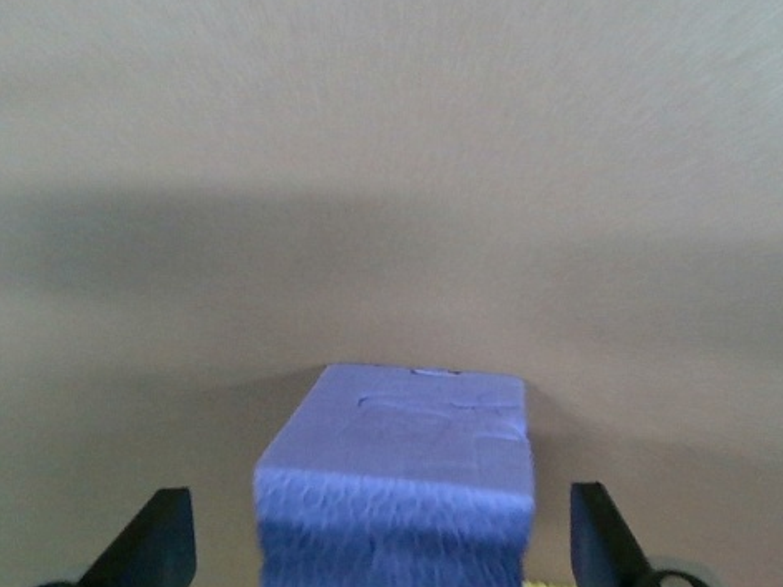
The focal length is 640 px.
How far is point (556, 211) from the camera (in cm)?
18.1
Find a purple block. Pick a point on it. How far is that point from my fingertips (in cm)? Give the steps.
Where the fingertips would meet: at (384, 493), depth ~ 16.4 cm
Purple block: at (395, 481), depth ~ 13.5 cm
Forward = object depth - fingertip depth = 13.5 - 16.4 = -2.9 cm
Right of the fingertips ~ 0.4 cm
Down from the fingertips ~ -1.3 cm
Distance = sqrt(forward**2 + right**2 + down**2) = sqrt((-2.9)**2 + 0.4**2 + (-1.3)**2) = 3.2 cm
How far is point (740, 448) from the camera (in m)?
0.19
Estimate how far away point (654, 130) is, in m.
0.17
